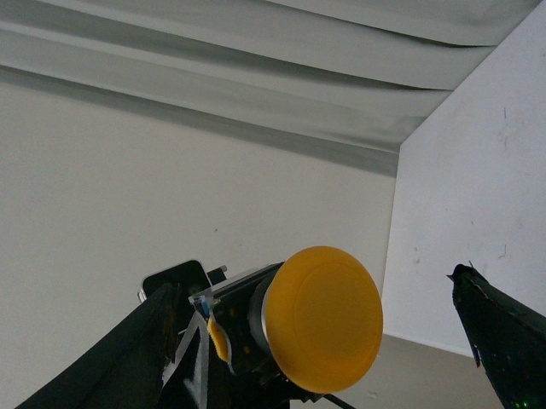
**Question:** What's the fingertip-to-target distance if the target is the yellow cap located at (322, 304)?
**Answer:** 0.017 metres.

